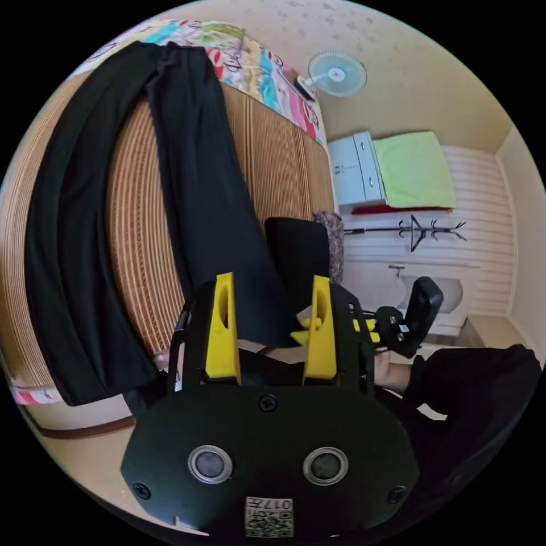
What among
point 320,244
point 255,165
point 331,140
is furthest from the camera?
point 331,140

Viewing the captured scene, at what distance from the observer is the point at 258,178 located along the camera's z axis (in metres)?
0.53

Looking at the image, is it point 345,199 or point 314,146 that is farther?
point 345,199

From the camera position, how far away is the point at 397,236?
1.91 meters

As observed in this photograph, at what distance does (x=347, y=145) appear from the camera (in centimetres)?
162.8

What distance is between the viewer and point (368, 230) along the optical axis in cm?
215.9

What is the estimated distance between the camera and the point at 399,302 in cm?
211.5

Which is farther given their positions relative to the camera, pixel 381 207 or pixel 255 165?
pixel 381 207

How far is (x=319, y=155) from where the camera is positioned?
33.62 inches

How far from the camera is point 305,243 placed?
68.2 cm

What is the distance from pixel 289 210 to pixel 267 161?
23.1cm

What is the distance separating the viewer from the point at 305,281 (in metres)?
0.71

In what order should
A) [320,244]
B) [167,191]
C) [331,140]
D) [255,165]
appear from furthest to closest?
[331,140], [320,244], [255,165], [167,191]

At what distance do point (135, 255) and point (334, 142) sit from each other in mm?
2646

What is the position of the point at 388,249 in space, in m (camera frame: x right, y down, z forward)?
(1.698, -0.430, 2.052)

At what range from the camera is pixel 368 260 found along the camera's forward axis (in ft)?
7.56

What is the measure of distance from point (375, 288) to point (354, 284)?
363 millimetres

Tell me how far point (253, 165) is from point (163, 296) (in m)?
0.53

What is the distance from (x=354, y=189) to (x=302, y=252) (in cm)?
178.9

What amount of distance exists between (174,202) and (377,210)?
250.6 centimetres

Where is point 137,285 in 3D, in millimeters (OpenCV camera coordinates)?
(-327, 17, 293)

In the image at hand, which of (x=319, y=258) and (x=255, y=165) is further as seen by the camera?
(x=319, y=258)

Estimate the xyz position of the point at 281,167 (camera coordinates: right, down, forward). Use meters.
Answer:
(0.026, -0.494, 0.614)
